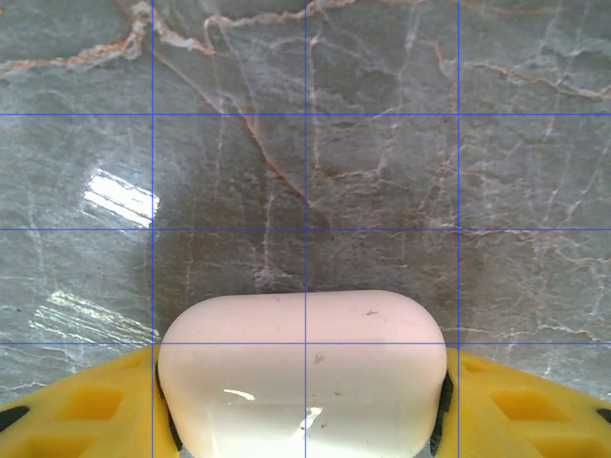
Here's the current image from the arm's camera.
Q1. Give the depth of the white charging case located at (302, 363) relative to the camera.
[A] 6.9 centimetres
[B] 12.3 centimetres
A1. A

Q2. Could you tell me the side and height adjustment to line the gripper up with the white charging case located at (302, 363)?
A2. Left 0.2 centimetres and up 1.9 centimetres

